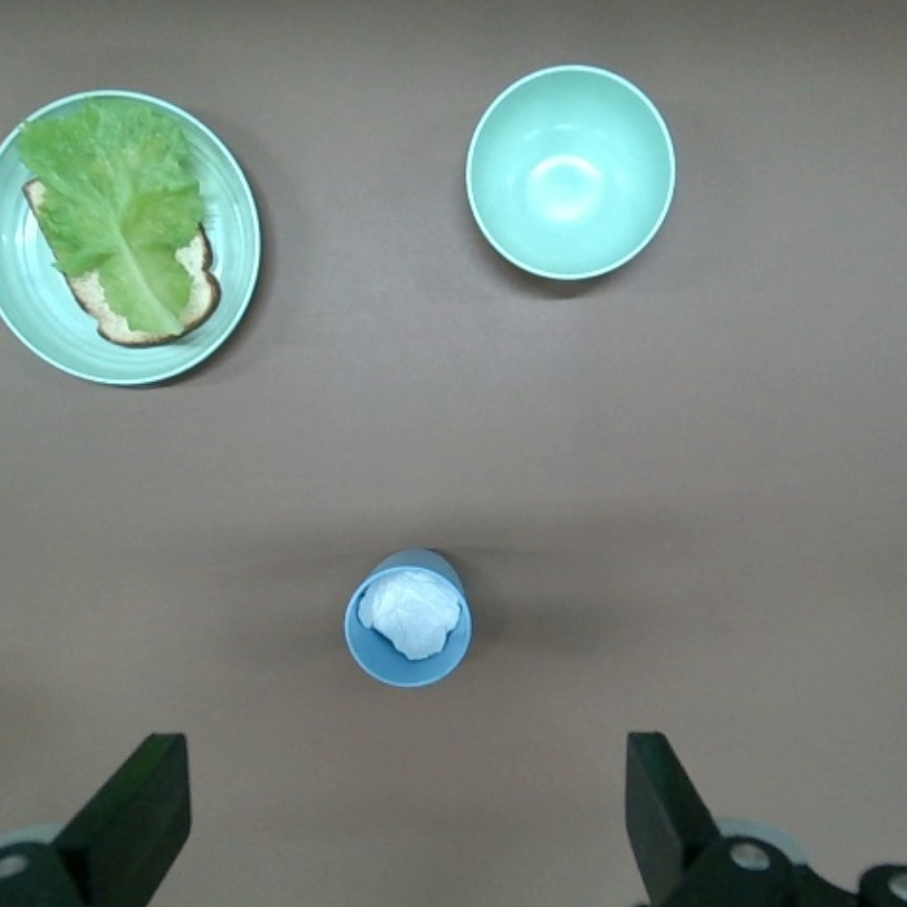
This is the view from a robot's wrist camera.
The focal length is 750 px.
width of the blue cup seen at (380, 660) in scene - 86mm
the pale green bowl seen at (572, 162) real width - 135mm
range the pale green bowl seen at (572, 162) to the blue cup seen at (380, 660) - 366mm
